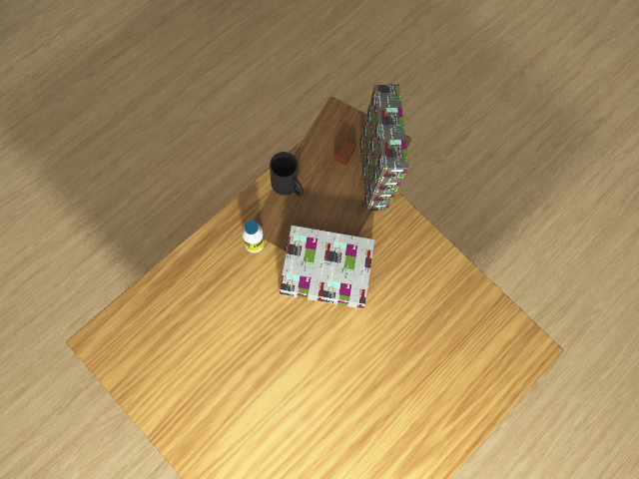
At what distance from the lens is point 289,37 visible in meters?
2.34

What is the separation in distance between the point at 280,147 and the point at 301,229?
874 mm

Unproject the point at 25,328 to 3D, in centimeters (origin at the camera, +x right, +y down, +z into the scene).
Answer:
(-97.8, 29.7, 198.1)

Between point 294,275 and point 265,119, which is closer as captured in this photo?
point 294,275

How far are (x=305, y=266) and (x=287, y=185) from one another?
20.4 centimetres

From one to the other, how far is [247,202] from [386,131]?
41.6 centimetres

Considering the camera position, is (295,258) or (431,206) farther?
(431,206)

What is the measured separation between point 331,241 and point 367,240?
8.5 centimetres

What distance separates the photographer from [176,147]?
218.9 cm

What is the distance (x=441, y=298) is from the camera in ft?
4.71

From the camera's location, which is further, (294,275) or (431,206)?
(431,206)

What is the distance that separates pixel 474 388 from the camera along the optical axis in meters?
1.38

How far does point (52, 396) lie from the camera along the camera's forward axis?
1.93 metres

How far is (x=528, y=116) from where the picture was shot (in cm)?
230.1

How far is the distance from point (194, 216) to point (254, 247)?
2.573 ft

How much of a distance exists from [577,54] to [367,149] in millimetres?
1446

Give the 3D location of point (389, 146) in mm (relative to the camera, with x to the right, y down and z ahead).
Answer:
(146, -194, 1239)

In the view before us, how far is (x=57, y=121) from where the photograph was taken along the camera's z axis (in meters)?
2.19

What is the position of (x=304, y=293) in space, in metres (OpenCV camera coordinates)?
(-0.035, 0.124, 1.361)

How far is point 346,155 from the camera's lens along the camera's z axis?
149.6 cm

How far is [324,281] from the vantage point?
1371 millimetres
